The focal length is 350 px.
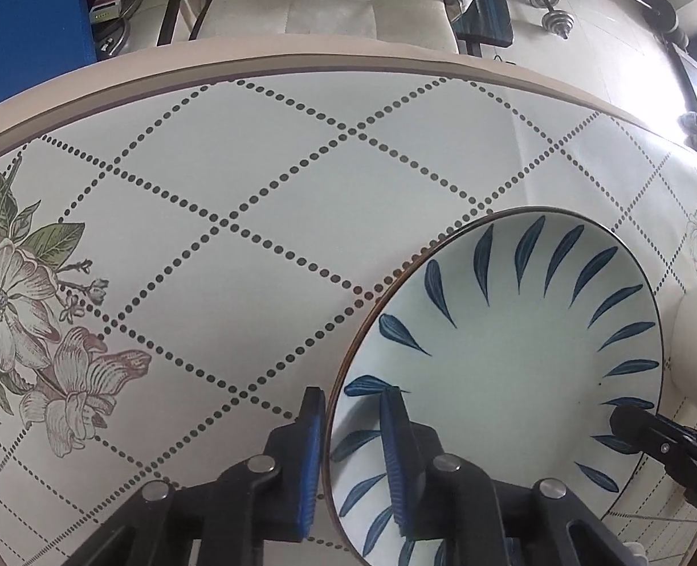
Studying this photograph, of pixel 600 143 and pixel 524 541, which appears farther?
pixel 600 143

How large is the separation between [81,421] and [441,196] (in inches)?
7.31

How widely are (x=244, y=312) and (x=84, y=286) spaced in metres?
0.073

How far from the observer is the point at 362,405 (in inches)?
4.44

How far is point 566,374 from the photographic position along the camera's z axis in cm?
13.8

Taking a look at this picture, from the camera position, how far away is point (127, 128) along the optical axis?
0.117m

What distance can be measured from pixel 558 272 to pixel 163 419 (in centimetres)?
17.4

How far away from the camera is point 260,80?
12.5cm

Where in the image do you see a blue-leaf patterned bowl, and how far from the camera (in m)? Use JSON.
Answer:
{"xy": [507, 374], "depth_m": 0.133}

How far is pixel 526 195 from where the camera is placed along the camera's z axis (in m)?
0.140

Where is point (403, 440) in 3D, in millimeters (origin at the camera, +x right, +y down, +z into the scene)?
(15, 42, 87)

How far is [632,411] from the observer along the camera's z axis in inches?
5.01

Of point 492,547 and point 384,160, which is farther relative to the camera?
point 384,160

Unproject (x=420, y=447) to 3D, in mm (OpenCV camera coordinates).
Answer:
(19, 43, 83)

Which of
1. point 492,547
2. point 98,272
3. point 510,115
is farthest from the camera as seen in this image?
point 510,115

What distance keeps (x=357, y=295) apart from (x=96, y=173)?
0.124m

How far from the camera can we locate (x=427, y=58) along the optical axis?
144 millimetres

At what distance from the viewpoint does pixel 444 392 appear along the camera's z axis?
12.9 cm
